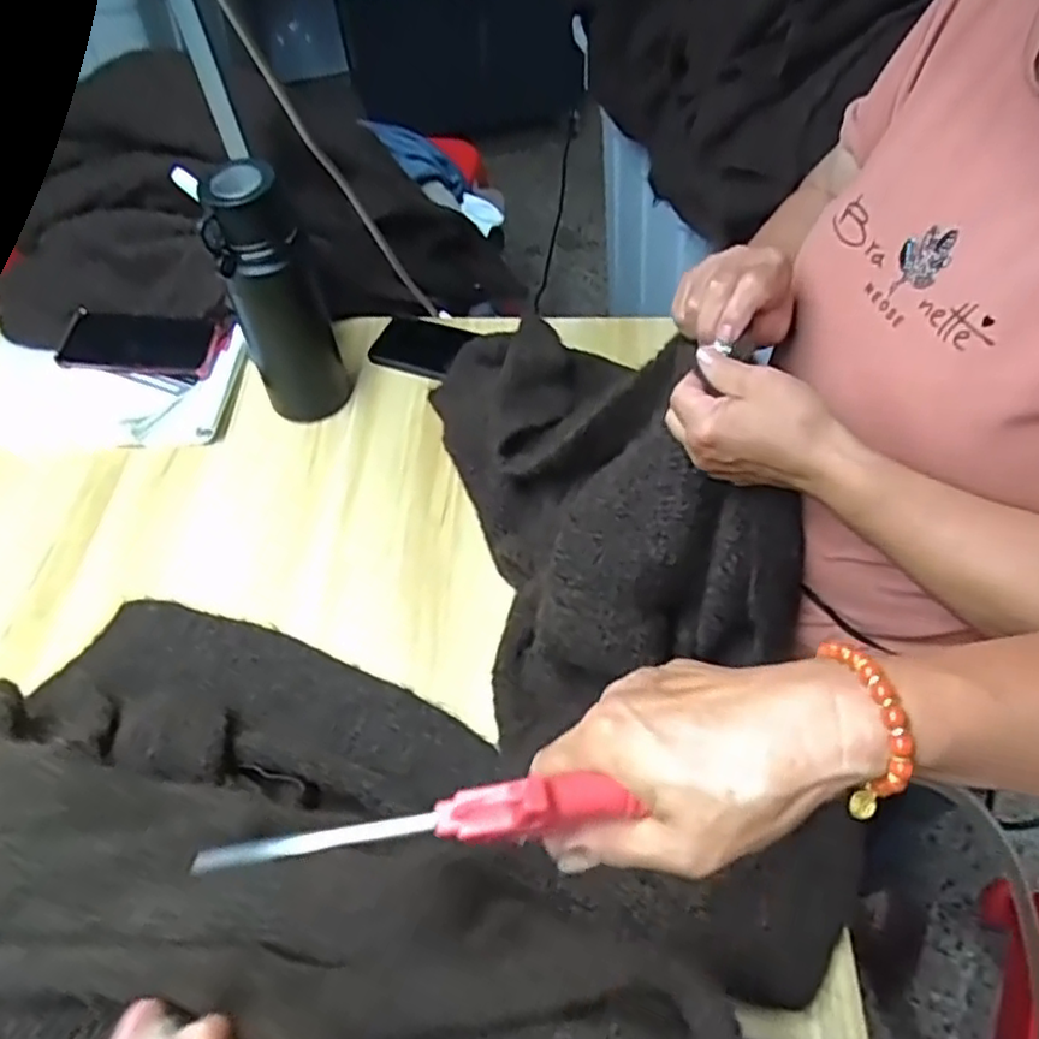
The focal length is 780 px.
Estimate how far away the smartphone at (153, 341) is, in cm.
86.1
